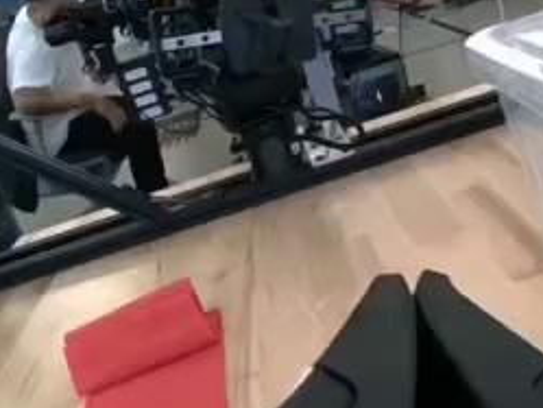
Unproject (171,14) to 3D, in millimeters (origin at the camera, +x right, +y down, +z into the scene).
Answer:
(-82, -158, 598)

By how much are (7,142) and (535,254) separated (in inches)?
21.15

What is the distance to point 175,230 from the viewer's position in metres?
0.774

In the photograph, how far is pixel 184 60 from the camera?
1.973 ft

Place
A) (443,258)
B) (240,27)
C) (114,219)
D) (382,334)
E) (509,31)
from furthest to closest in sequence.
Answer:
(114,219)
(240,27)
(443,258)
(509,31)
(382,334)

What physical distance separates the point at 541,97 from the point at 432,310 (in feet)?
0.791

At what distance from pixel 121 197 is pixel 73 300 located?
5.04 inches

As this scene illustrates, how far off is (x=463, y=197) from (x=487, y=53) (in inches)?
9.34

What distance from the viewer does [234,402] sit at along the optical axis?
0.439 meters

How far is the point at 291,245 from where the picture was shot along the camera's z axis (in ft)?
2.097

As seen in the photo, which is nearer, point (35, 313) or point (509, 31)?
point (509, 31)

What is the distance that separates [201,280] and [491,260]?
0.262 meters

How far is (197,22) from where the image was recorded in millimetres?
601

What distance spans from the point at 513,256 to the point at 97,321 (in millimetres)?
304

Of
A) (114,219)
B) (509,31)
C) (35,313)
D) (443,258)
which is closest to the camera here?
(509,31)

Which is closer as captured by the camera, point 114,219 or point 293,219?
point 293,219

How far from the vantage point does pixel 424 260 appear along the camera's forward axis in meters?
0.522

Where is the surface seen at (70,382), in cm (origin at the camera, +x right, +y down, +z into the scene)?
(-14.6, 13.2, 54.1)

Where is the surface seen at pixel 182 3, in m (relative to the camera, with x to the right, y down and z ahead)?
(-0.077, -0.177, 0.629)

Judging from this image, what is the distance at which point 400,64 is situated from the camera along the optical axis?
2705 millimetres

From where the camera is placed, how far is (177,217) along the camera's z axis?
77.1cm

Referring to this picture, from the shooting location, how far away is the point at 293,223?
682 mm

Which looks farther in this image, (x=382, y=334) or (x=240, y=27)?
(x=240, y=27)
